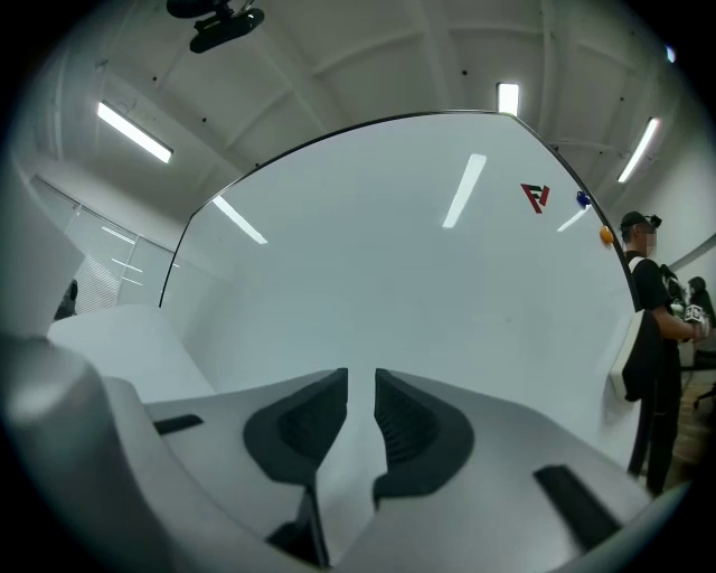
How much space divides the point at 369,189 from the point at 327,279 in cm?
16.1

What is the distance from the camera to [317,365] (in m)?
0.18

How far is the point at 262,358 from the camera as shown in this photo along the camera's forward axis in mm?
206

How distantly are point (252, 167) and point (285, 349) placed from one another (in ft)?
11.55

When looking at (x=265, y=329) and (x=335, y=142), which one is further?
(x=335, y=142)

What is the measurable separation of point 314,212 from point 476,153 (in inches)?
12.11

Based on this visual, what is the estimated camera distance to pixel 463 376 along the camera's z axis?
0.14 meters

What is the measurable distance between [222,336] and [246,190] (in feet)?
1.35

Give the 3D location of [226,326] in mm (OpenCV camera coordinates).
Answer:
(-236, 70, 247)

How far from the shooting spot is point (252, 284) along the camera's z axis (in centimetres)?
25.7

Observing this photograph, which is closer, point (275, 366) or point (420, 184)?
point (275, 366)

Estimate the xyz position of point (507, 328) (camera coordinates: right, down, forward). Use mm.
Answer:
(150, 43, 138)

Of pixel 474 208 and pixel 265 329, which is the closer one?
pixel 474 208

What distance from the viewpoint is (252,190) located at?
1.265 feet

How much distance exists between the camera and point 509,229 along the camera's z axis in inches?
6.56

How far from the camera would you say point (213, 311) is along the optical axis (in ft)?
0.89

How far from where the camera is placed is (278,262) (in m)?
0.25
